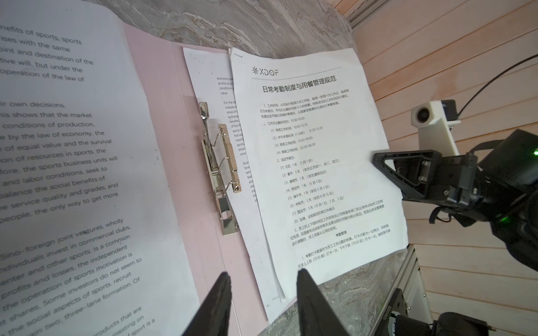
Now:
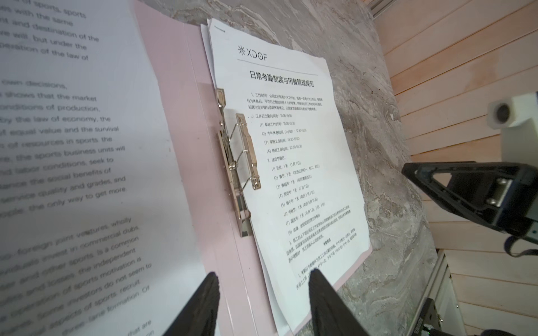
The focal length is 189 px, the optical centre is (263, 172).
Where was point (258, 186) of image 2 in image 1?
[239, 190]
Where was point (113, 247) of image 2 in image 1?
[107, 244]
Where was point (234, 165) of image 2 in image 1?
[217, 170]
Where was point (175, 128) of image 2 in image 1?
[162, 139]
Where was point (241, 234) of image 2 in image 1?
[223, 232]
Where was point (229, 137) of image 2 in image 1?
[213, 145]
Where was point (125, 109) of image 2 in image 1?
[117, 123]
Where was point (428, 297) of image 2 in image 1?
[397, 288]
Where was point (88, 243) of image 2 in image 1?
[86, 241]
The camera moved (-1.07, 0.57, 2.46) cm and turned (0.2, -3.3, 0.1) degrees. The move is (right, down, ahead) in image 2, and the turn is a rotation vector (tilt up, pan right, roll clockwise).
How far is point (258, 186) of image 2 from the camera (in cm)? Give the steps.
In image 1: (239, 190)
Lens distortion: small
Without the rotation = (239, 190) rotated by (-0.2, 3.3, -0.1) degrees = (250, 191)
Parallax in x = 250 - 258 = -8 px, too small to triangulate
Depth by eye: about 17.8 cm
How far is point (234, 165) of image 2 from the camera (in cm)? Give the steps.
In image 1: (217, 170)
Lens distortion: small
Without the rotation = (217, 170) rotated by (-0.2, 3.3, -0.1) degrees = (228, 171)
Parallax in x = 228 - 234 = -6 px, too small to triangulate
Depth by eye: about 17.8 cm
